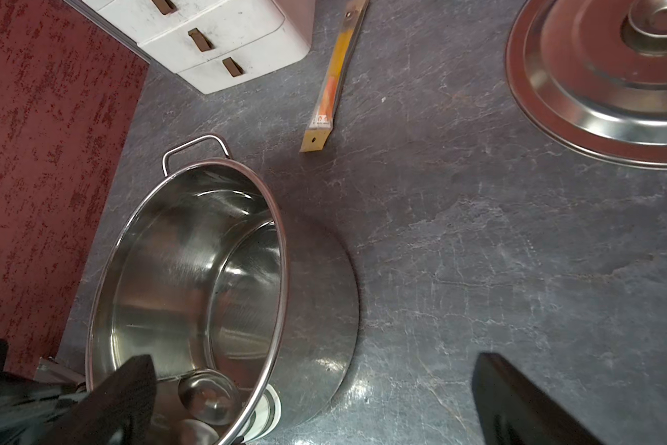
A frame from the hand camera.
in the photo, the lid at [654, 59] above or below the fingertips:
above
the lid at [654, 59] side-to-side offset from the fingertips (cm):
31.8 to the right
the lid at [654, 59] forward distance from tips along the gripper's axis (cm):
27.0
